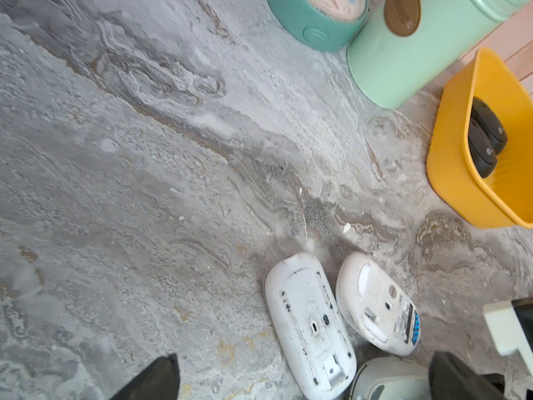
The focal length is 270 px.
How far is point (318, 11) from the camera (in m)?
0.273
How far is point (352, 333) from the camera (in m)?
0.252
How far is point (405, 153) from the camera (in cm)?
34.7
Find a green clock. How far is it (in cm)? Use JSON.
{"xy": [317, 0], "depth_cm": 27.9}
